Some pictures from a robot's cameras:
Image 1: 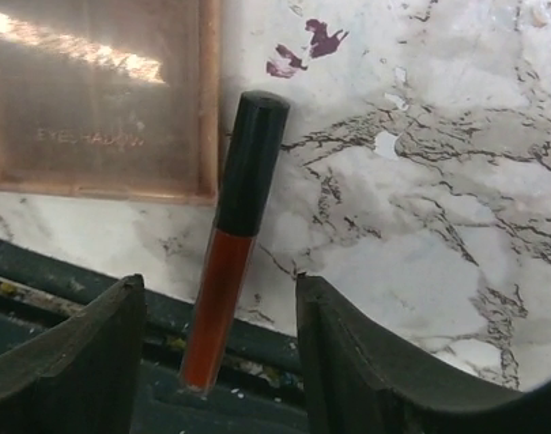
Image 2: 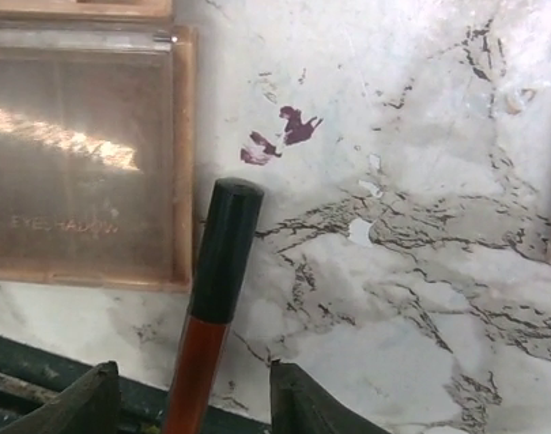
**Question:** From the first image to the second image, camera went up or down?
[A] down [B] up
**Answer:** [B]

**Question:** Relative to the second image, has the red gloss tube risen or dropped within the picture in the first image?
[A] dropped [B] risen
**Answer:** [B]

